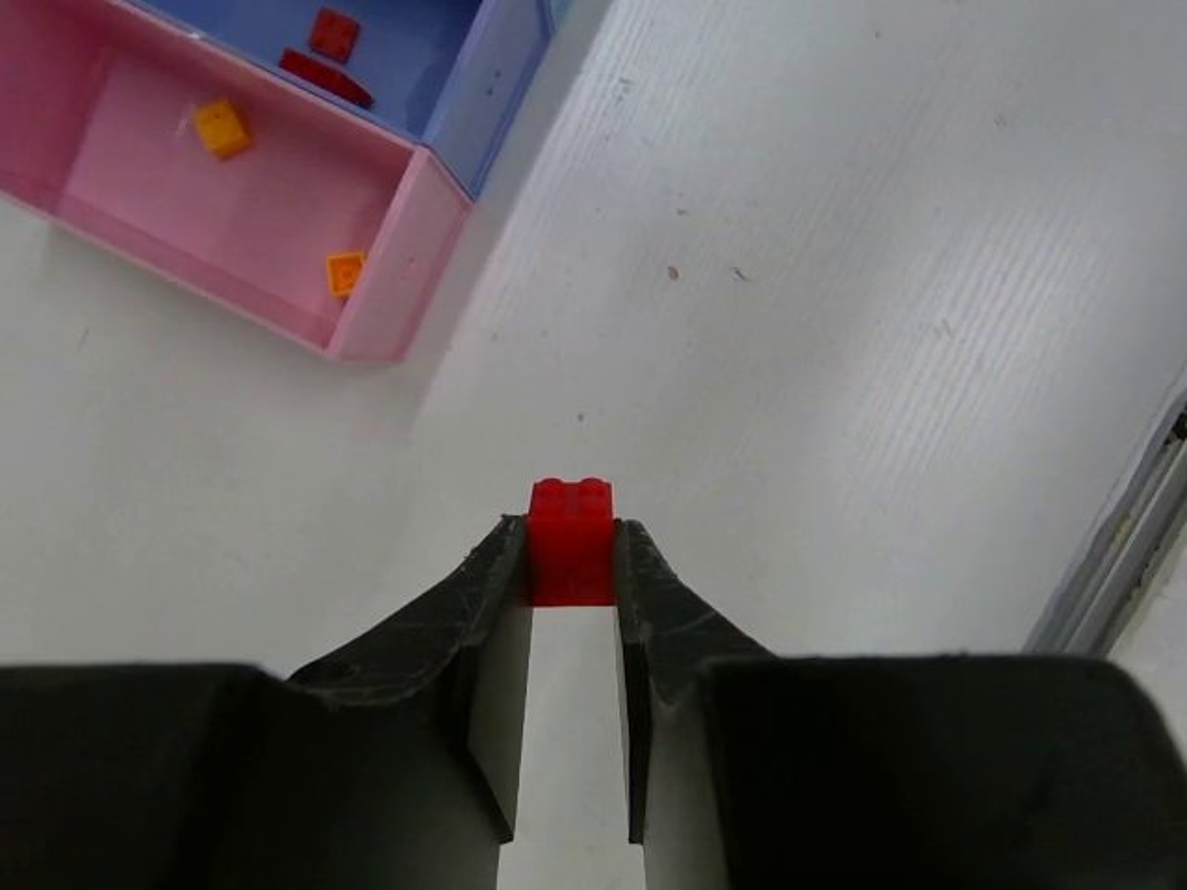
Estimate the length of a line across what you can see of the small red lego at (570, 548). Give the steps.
Actual span ≈ 2.3 cm
Endpoints: (570, 483), (570, 605)
Apparent span = 605 − 483 = 122 px
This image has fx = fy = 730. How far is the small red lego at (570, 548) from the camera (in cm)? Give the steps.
Distance from the camera = focal length × actual span / apparent span = 730 × 2.3 / 122 = 13.8 cm
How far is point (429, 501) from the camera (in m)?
0.312
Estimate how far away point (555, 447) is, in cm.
30.8
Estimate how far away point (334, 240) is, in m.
0.298
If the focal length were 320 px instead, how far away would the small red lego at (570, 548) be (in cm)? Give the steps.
Distance from the camera = focal length × actual span / apparent span = 320 × 2.3 / 122 = 6.0 cm
